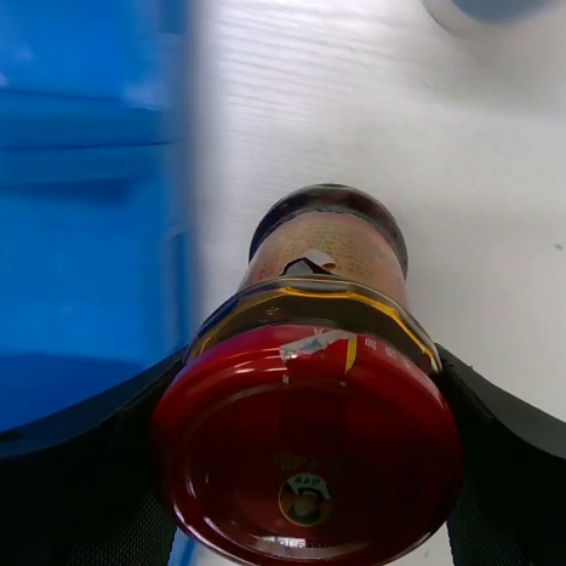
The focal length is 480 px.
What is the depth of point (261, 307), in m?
0.10
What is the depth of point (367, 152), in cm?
25.4
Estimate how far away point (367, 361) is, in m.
0.09
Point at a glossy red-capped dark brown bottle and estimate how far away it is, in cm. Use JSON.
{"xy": [306, 445], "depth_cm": 9.2}
